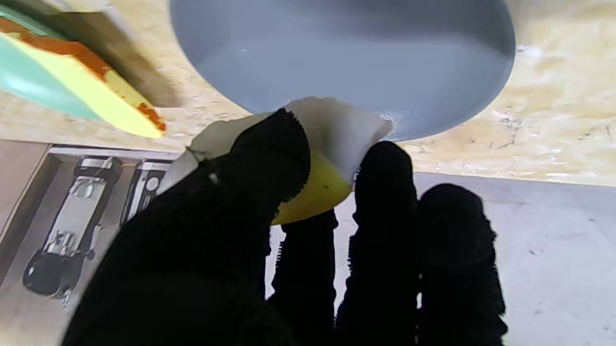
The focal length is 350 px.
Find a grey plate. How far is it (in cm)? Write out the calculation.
Pixel: (361, 21)
Edges: (179, 40), (513, 40)
Apparent span = 513 - 179 = 334 px
Real span ~ 17.0 cm
Depth = focal length * real span / apparent span = 350 * 17.0 / 334 = 17.8 cm
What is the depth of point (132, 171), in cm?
54.2
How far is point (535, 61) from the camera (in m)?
0.184
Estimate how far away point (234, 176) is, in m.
0.076
